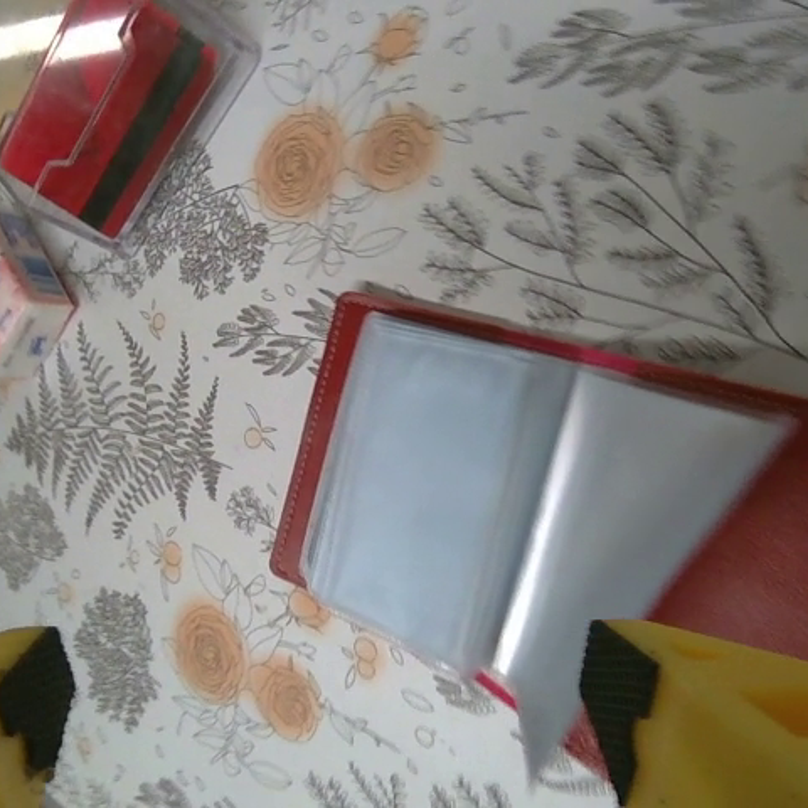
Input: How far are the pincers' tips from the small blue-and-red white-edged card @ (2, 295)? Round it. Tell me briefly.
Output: 28 centimeters in a straight line.
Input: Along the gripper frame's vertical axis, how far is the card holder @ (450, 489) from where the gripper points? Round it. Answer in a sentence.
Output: You'd move 3 centimeters down.
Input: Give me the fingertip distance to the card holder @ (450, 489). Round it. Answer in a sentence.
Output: The gap is 11 centimeters.
